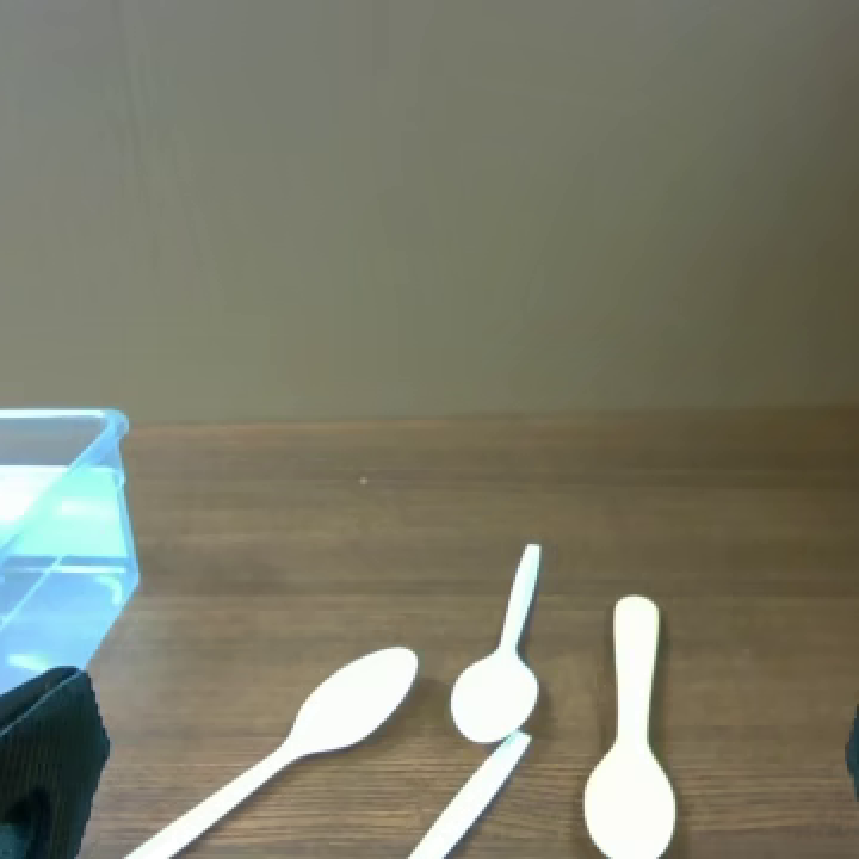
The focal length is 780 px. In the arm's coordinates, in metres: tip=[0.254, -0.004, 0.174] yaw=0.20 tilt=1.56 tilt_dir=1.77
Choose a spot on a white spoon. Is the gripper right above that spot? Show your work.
White spoon: pixel (347, 707)
Going straight down, the gripper lands: below the image
Error right in the image: about -0.059 m
Error up in the image: about 0.186 m
Image right, in the arm's axes = (cos(yaw), sin(yaw)) = (cos(0.20), sin(0.20)) = (0.980, 0.199)
Image up, in the arm's axes = (-sin(yaw), cos(yaw)) = (-0.199, 0.980)
Move = error right * image right + error up * image up = -0.059 * (0.980, 0.199) + 0.186 * (-0.199, 0.980) = (-0.095, 0.171) m
Target = tip + move = (0.254, -0.004) + (-0.095, 0.171) = (0.159, 0.167) m
Length of the move = sqrt((-0.095)^2 + 0.171^2) = 0.196 m
Lined up (within 0.02 m)? 0.196 >= 0.02, so no
